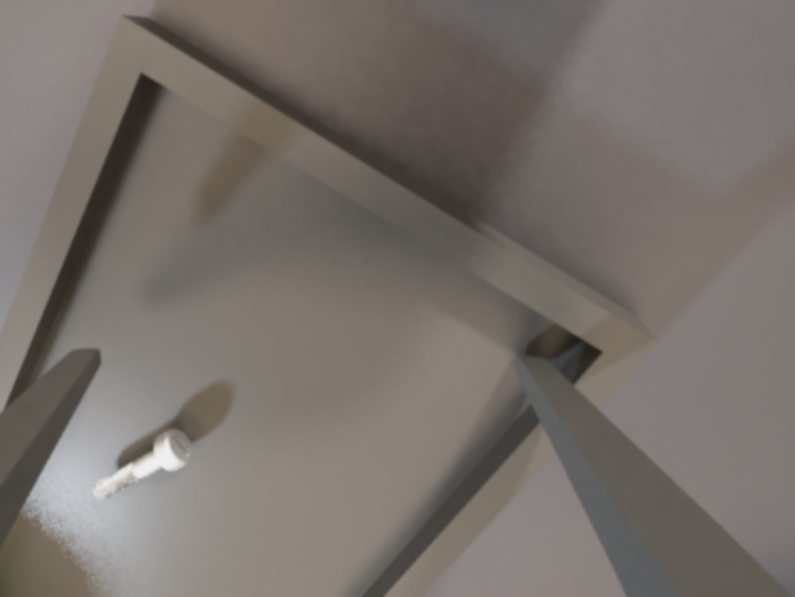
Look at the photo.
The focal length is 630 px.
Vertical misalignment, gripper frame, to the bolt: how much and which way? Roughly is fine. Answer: Down by 0.03 meters
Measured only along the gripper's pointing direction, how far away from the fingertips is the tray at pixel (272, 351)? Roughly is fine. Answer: 0.01 meters
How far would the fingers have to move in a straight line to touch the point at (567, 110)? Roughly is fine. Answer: 0.07 meters
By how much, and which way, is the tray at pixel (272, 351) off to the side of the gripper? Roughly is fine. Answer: Left by 0.01 meters
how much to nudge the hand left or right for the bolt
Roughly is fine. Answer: Left by 0.04 meters
